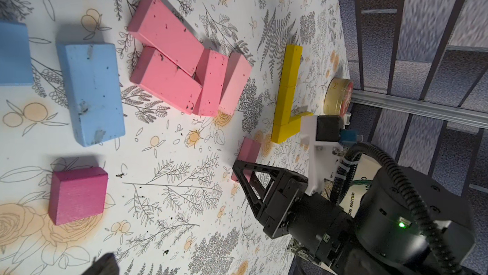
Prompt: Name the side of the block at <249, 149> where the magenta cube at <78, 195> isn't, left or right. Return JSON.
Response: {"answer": "right"}

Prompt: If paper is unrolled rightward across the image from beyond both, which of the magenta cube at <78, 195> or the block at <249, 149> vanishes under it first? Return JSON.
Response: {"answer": "the magenta cube"}

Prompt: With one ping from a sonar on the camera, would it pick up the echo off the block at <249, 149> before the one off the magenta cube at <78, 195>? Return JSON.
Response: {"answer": "no"}

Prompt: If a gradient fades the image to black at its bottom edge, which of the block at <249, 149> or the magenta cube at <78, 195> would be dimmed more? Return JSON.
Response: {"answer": "the magenta cube"}

